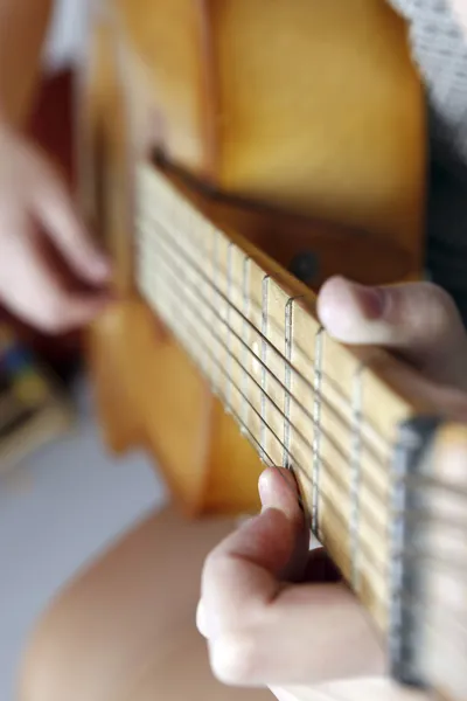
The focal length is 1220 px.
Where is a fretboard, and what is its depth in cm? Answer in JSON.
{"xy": [280, 376], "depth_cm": 32.0}
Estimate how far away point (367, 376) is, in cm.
27.4
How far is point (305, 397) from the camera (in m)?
0.306
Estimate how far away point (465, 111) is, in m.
0.415
